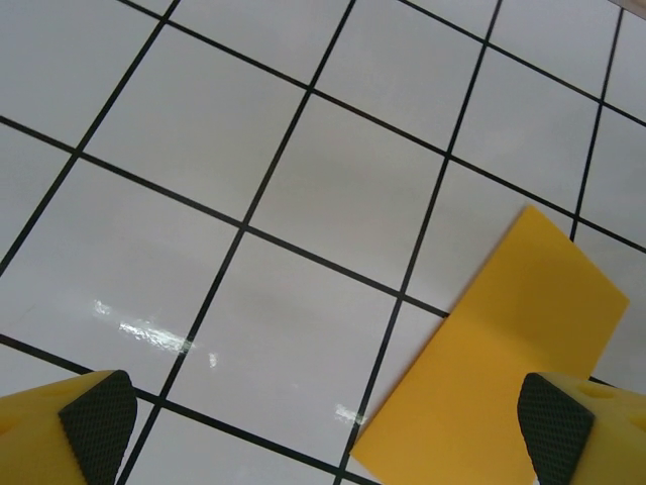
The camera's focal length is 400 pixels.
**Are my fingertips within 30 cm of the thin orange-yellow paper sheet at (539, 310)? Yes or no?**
Yes

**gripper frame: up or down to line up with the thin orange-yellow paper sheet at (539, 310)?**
Down

